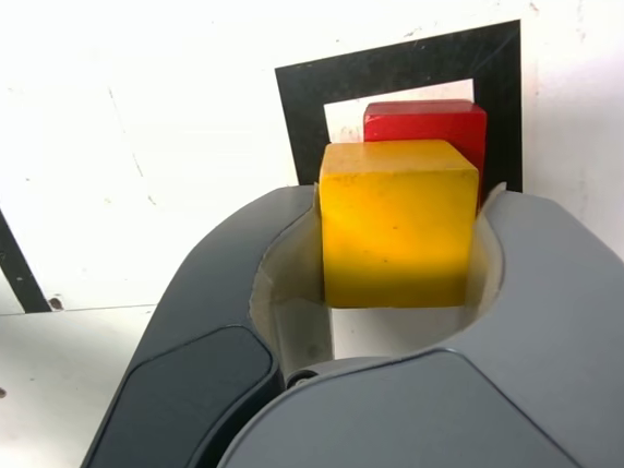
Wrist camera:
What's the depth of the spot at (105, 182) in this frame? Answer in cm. Approximately 21.7 centimetres.
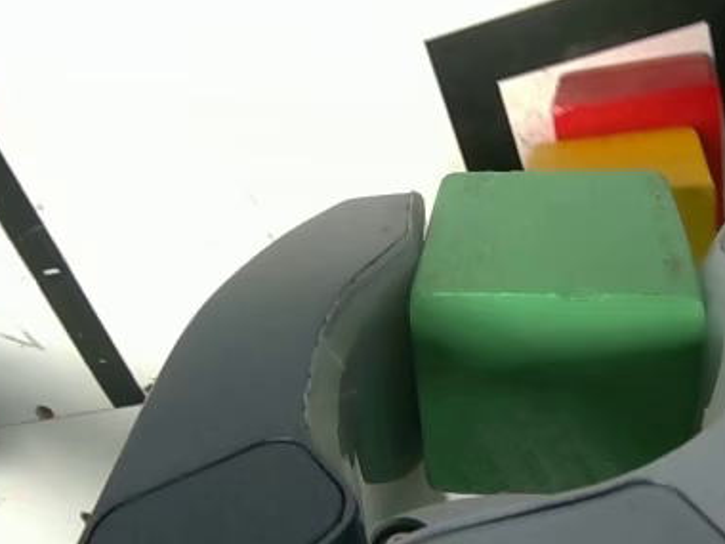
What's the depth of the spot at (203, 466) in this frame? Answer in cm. Approximately 7.5 centimetres.
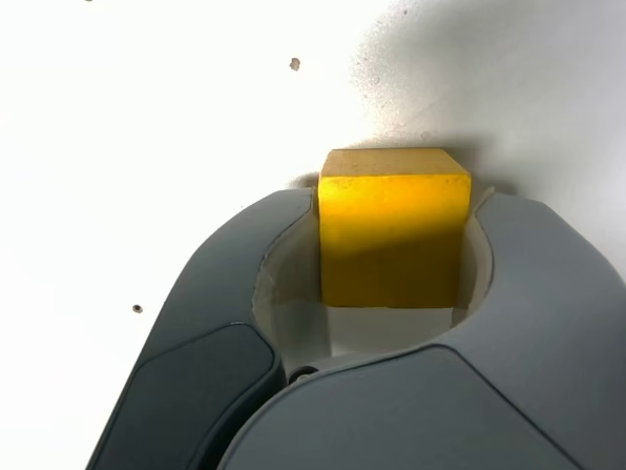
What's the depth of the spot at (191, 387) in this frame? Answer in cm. Approximately 6.6 centimetres.
